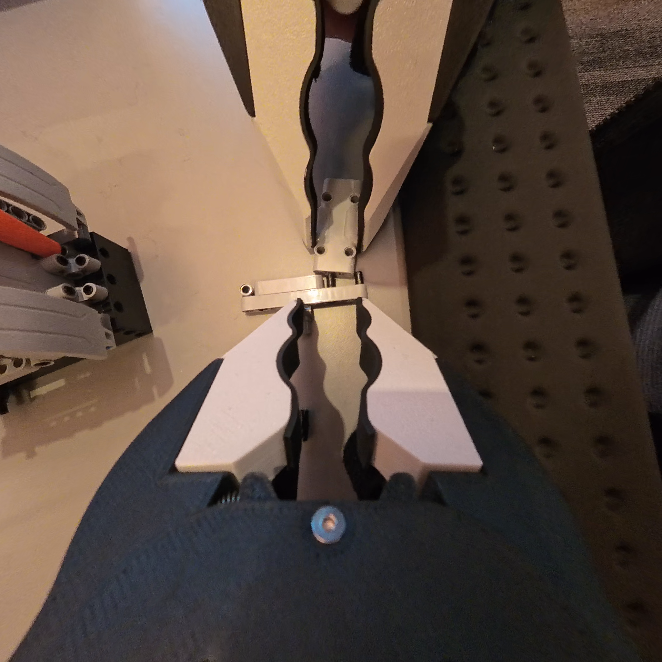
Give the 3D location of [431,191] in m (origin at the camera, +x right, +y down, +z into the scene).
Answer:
(0.052, -0.073, 0.146)

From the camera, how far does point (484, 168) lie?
143 millimetres

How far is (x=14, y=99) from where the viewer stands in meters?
0.195

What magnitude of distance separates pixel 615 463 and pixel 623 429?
1.5 centimetres

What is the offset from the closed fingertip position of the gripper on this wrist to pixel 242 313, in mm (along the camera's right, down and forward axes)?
(-52, 5, 11)

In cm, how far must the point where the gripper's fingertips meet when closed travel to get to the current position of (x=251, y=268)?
5.5

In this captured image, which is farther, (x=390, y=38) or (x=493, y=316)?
(x=493, y=316)

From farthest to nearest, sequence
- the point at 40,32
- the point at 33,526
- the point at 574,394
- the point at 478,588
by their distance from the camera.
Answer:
the point at 40,32 > the point at 33,526 > the point at 574,394 > the point at 478,588

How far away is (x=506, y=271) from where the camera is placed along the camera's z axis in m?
0.135

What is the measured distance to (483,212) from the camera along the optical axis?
0.460 feet

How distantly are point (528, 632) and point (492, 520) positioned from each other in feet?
0.054

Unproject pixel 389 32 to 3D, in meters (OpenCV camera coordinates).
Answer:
(0.020, -0.100, 0.093)

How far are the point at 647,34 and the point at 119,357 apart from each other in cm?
178.5

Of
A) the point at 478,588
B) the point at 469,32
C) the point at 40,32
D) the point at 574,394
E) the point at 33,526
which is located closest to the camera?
the point at 478,588

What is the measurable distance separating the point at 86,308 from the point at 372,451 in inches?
5.33

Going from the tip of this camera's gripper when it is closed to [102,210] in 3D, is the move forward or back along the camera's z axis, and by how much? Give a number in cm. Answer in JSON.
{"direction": "forward", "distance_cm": 2.7}

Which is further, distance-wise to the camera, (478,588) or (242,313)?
(242,313)

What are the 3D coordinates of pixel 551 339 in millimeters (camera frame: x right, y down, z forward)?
(103, 4, 130)

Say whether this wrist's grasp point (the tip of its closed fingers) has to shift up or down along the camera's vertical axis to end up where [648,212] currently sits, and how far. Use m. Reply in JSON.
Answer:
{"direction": "up", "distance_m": 0.052}

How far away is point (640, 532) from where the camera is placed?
4.56 inches

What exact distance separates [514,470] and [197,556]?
6.5 cm

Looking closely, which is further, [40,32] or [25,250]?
[40,32]

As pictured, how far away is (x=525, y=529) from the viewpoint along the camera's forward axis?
5.2cm

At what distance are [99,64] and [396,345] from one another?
282 mm

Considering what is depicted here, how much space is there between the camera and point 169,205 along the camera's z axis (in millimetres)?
176

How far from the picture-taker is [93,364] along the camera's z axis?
16.5 cm

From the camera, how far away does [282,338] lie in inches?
4.05
